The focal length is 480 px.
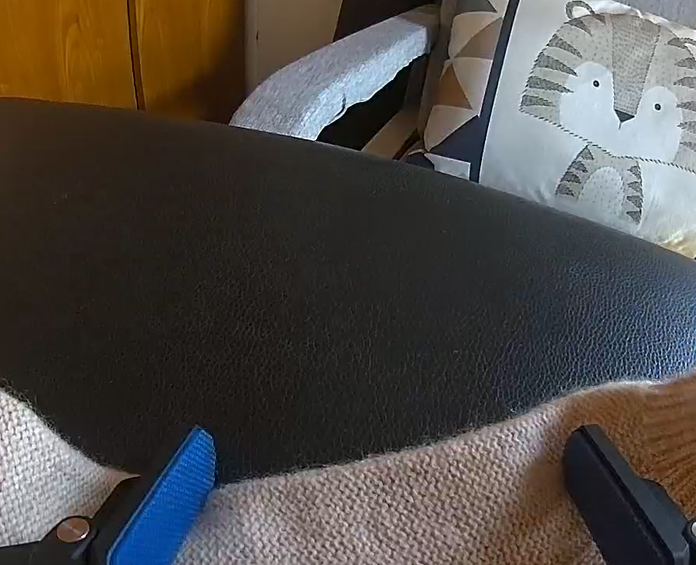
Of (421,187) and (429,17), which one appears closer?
(421,187)

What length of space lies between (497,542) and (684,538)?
0.144 feet

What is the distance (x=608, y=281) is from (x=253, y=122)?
0.274m

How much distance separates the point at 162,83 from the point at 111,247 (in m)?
0.789

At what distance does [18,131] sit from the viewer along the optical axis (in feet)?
0.925

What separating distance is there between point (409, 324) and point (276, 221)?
7.5 centimetres

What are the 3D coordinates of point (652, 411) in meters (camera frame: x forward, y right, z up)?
(0.110, 0.084, -0.036)

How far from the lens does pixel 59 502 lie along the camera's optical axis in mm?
90

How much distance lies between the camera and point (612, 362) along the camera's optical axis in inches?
5.71

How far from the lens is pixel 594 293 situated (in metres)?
0.170

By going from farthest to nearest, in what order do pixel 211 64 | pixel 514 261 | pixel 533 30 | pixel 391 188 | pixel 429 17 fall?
pixel 211 64, pixel 429 17, pixel 533 30, pixel 391 188, pixel 514 261

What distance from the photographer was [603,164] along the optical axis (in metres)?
0.498

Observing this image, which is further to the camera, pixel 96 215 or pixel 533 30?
pixel 533 30

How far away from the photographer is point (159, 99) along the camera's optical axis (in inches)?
33.04

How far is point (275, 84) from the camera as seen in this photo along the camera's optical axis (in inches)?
14.66

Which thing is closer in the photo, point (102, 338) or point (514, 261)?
point (102, 338)

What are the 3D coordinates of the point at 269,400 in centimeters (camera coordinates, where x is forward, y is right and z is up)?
(13.6, -2.3, -3.4)

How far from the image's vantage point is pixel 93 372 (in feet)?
0.459

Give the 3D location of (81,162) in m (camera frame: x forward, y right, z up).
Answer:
(0.239, -0.155, 0.070)

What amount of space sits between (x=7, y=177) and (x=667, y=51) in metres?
0.669

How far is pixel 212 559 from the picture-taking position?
3.60 inches

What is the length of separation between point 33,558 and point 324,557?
0.061 m

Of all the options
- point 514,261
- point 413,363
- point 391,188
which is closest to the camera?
point 413,363
